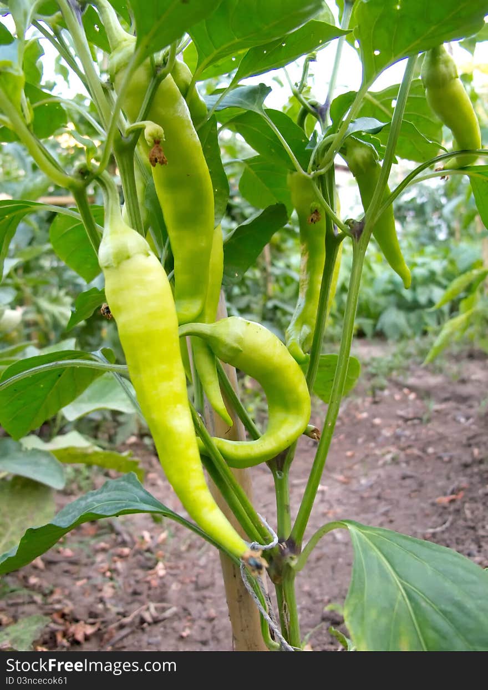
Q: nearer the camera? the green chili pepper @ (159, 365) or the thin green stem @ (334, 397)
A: the green chili pepper
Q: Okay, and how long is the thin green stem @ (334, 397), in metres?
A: approx. 0.167 m
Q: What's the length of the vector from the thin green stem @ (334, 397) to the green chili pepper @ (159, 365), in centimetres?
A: approx. 12.3 cm
